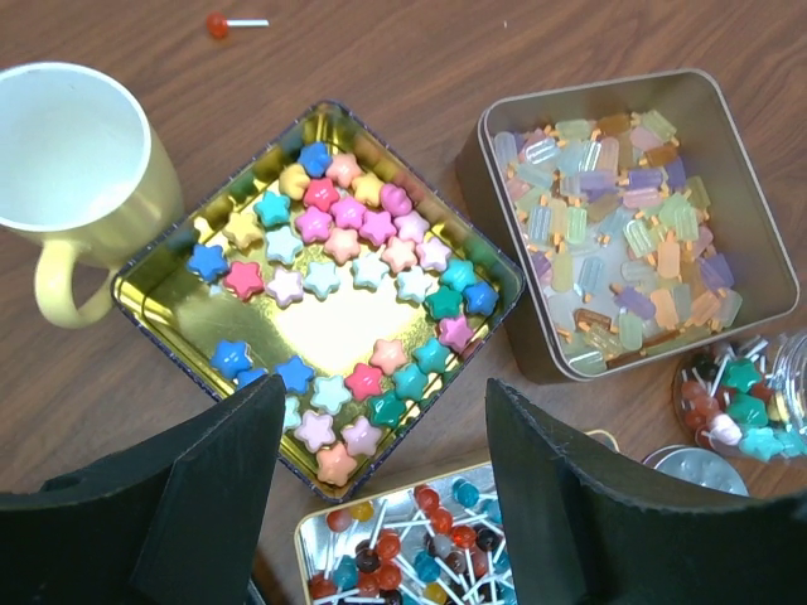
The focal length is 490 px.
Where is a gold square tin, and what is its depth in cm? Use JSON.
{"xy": [687, 95], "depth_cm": 35.8}
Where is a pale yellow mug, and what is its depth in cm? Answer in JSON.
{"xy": [91, 192], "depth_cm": 25.3}
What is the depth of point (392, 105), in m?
0.36
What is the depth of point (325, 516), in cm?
29.3
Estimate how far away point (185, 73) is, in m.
0.34
